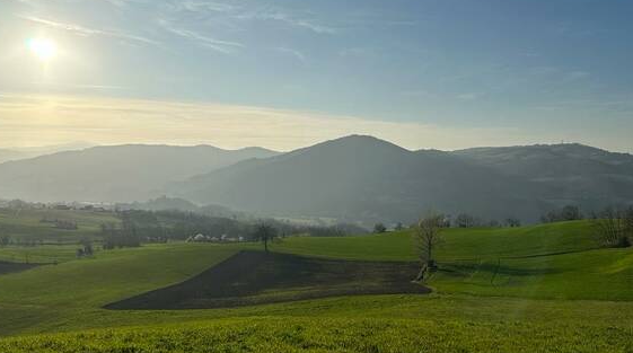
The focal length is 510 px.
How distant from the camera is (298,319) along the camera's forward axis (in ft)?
91.0

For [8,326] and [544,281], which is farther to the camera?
[544,281]

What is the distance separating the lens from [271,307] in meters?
55.3

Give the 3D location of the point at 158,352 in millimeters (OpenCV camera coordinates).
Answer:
(-5422, 6042, 17366)

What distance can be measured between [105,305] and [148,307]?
19.1 feet

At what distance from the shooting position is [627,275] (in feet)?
215

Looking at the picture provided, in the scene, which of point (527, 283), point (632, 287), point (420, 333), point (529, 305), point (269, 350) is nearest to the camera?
point (269, 350)

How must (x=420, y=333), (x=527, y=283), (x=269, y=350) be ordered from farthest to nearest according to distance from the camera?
(x=527, y=283)
(x=420, y=333)
(x=269, y=350)

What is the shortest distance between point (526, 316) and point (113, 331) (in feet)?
98.6

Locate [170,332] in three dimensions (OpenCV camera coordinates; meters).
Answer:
(-6.03, 6.45, 20.96)

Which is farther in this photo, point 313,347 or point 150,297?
point 150,297

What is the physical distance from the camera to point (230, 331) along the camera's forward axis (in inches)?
837

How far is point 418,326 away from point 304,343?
6.57 metres

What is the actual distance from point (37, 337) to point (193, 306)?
153ft

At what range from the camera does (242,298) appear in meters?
70.7

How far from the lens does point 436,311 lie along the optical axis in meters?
40.2

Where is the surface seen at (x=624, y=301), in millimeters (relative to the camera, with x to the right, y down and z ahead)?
(30639, 12483, 51593)

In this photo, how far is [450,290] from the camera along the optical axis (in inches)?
2623

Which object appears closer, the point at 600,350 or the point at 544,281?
the point at 600,350

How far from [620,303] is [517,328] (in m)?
33.0

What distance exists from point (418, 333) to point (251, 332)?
22.7ft

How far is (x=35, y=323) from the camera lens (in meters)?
53.7

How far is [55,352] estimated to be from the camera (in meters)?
16.9
